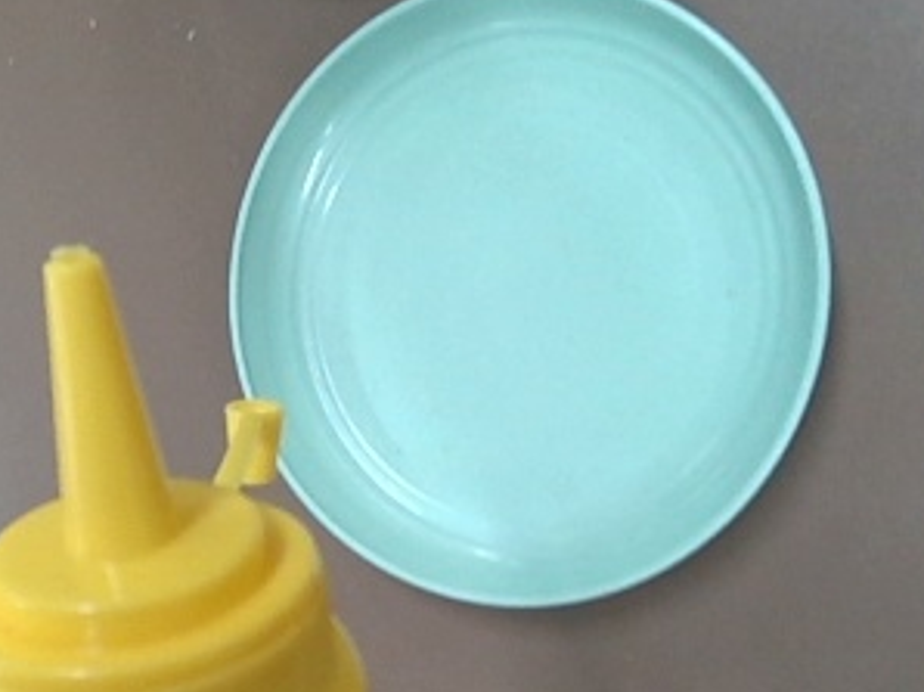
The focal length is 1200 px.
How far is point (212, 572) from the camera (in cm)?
11.3
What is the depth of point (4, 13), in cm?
50.1
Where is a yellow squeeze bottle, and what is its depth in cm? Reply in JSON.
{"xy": [156, 678], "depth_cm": 10.7}
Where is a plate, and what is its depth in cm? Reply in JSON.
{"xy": [528, 283], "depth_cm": 39.6}
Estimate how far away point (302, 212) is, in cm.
42.7
